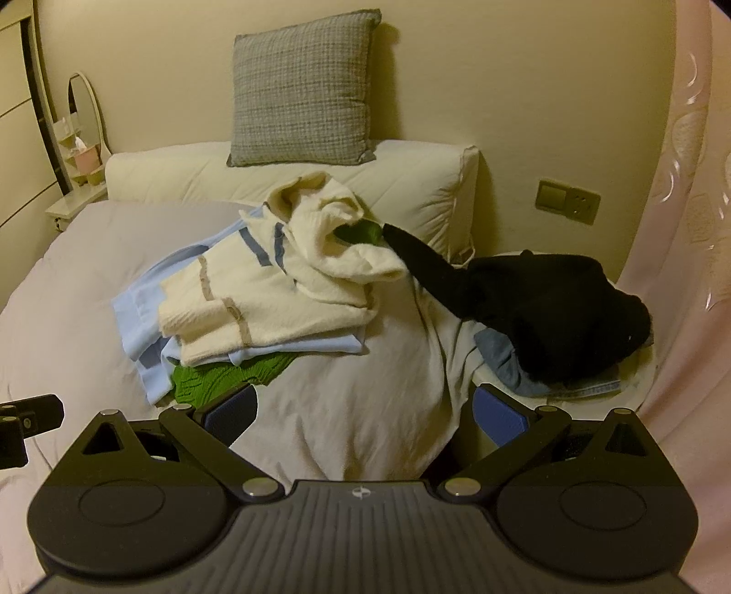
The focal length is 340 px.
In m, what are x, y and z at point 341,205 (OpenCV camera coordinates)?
(-0.045, -0.186, 0.571)

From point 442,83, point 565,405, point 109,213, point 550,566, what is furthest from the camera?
point 109,213

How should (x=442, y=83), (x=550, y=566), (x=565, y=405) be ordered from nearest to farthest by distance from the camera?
1. (x=550, y=566)
2. (x=565, y=405)
3. (x=442, y=83)

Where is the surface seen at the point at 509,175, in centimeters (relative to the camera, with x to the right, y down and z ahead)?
(35.1, -34.0, 74.7)

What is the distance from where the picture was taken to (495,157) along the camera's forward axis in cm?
73.0

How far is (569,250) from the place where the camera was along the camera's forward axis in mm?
808

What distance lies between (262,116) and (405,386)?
0.68 metres

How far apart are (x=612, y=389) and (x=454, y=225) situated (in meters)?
0.50

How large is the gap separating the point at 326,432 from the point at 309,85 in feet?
2.27

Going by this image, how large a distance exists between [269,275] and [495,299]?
377mm

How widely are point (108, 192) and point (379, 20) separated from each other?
4.156 ft

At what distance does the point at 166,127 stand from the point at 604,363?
1.46 m

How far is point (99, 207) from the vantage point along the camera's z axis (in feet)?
3.29

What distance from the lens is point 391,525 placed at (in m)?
0.05

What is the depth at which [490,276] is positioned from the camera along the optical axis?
0.54 meters

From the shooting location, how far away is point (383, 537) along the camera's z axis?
4.5 cm

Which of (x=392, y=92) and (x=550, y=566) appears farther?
(x=392, y=92)

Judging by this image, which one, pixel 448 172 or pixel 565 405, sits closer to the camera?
pixel 565 405

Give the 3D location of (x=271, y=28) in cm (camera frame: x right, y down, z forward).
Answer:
(-25.1, -74.2, 63.4)

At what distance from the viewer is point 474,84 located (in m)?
0.62

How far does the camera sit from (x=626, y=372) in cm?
50.1

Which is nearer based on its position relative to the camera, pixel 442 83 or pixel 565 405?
pixel 565 405

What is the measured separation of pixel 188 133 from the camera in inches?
37.59
